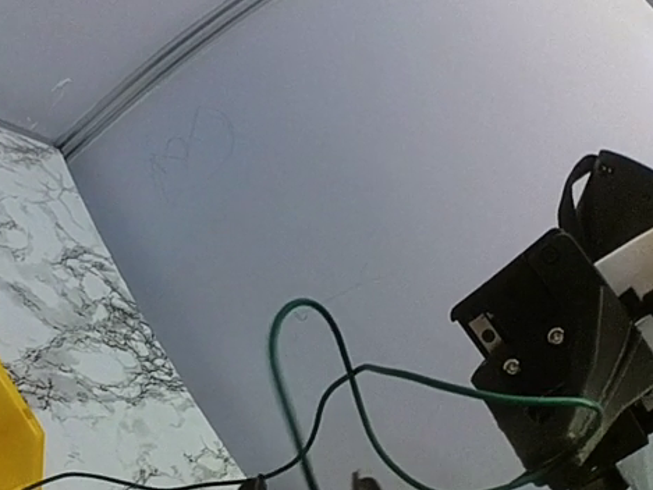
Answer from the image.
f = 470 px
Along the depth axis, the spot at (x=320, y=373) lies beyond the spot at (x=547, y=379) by 45.8 cm.
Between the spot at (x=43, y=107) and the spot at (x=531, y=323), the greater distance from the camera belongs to the spot at (x=43, y=107).
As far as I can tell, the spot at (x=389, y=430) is 59.4 cm from the camera.
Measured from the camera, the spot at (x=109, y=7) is 52.6 cm away.
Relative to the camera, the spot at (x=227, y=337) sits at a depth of 63.7 cm.
